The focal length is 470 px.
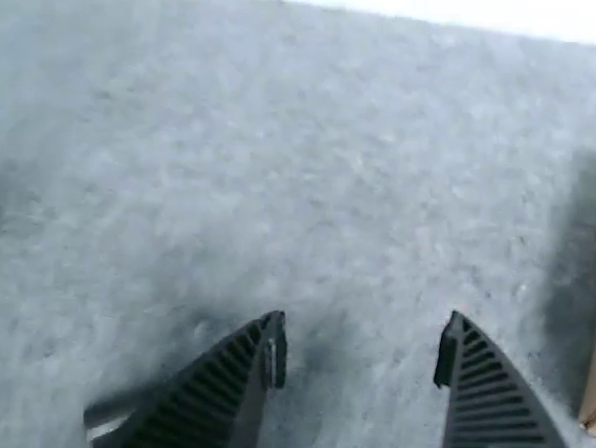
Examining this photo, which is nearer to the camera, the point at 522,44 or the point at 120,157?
the point at 120,157

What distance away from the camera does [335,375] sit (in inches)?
7.84

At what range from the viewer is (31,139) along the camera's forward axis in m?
0.321

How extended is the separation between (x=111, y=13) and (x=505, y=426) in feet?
1.504

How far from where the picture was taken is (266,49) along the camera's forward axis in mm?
376

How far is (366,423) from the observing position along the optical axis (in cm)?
18.5

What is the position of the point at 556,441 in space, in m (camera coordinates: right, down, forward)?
(0.045, 0.038, 0.079)

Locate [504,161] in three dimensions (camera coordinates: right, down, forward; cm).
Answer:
(12.2, -3.7, 27.6)

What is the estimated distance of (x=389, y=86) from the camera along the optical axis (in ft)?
1.092

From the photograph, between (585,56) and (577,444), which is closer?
(577,444)

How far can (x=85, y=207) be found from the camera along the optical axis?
276mm

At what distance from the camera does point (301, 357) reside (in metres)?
0.206

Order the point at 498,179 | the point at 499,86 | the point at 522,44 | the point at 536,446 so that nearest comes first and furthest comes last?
the point at 536,446 < the point at 498,179 < the point at 499,86 < the point at 522,44

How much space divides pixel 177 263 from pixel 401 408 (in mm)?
130

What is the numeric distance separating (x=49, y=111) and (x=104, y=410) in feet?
0.772

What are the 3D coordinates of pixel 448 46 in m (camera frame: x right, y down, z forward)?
(0.116, -0.136, 0.362)

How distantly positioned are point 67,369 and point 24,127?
0.631ft

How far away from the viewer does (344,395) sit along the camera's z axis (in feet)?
0.634

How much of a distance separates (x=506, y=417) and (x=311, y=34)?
35.7 cm

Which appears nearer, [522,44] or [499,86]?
[499,86]

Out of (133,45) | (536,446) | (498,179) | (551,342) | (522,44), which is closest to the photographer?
(536,446)

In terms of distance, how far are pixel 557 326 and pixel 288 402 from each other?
0.404 feet

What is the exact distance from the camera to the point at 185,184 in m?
0.283
